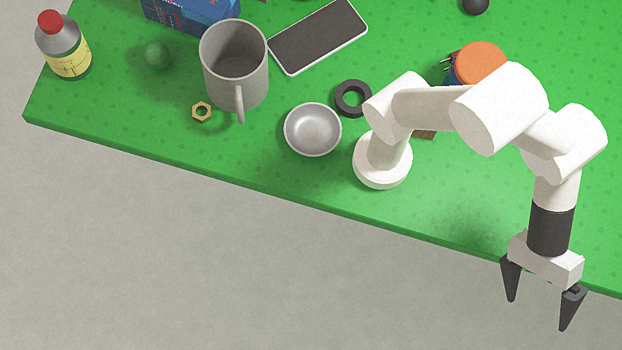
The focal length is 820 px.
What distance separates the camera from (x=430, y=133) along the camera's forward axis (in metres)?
1.132

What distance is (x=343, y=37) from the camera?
1.191 meters

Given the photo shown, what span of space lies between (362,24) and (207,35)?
0.804 feet

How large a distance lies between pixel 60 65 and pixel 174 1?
178 millimetres

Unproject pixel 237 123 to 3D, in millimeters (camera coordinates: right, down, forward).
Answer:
(-102, -71, 1152)

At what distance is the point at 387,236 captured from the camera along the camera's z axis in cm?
202.6

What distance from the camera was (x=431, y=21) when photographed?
47.73 inches

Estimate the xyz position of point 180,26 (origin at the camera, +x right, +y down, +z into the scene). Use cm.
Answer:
(-18.6, -21.2, 117.7)

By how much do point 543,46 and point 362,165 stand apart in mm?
339

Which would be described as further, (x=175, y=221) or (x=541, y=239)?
(x=175, y=221)

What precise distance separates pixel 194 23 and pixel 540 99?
57.6 centimetres

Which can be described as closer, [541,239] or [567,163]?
[567,163]

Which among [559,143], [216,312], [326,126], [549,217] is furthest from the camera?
[216,312]

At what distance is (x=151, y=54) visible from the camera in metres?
1.139

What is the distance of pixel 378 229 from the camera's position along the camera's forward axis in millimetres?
2031

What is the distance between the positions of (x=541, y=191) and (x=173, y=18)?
22.58 inches

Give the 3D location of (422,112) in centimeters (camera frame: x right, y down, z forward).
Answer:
(11.5, -6.4, 84.9)

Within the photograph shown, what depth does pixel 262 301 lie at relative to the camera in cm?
196.7

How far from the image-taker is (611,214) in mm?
1130

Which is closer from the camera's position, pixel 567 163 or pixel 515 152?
pixel 567 163

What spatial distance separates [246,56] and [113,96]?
0.196 m

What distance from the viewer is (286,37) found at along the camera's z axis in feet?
3.895

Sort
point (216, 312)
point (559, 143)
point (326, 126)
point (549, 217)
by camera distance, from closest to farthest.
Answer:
point (559, 143)
point (549, 217)
point (326, 126)
point (216, 312)
